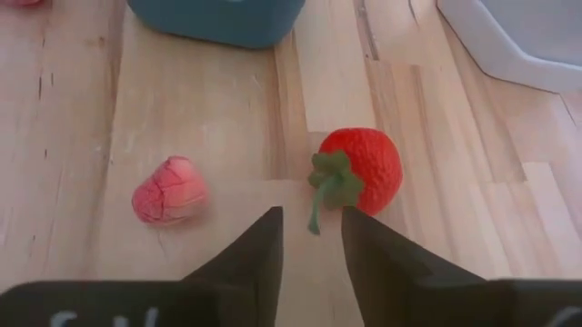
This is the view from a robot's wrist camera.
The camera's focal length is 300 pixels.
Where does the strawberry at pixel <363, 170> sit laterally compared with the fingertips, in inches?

That's 0.8 inches right.

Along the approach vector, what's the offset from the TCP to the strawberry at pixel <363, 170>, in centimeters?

Around 1.5 centimeters to go.

